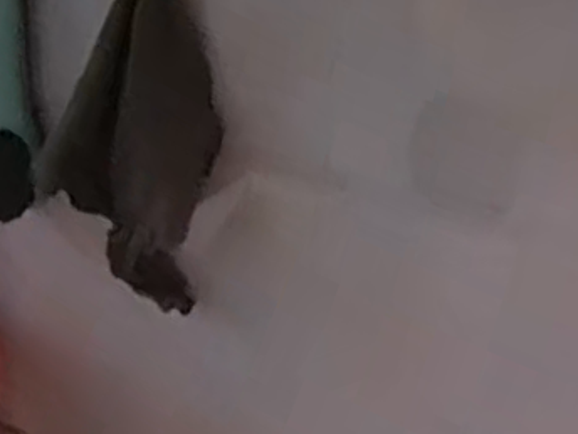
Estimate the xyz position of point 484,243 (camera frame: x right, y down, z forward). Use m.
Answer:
(0.109, 0.015, 0.566)

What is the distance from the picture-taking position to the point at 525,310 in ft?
1.896

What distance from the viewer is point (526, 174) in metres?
0.547

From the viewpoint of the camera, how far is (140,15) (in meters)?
0.565

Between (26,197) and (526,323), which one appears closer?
(526,323)

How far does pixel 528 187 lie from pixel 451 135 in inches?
1.99

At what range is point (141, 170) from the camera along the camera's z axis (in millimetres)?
578

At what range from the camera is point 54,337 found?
2.750ft

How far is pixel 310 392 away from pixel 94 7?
30.7 cm

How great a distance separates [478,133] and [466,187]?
3.1 centimetres

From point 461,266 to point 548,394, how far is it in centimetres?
9.2

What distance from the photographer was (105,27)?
561 millimetres

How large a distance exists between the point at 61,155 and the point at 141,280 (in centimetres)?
9.6

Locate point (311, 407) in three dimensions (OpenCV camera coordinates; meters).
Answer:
(0.016, 0.138, 0.724)

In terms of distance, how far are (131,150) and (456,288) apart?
8.03 inches

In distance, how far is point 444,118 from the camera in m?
0.544

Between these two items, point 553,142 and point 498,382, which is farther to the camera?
point 498,382

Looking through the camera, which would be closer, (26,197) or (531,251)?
(531,251)

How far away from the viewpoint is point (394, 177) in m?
0.565

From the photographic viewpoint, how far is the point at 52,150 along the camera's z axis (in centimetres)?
58.2

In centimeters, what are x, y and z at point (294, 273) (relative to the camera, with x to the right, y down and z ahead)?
(0.4, 3.7, 65.4)
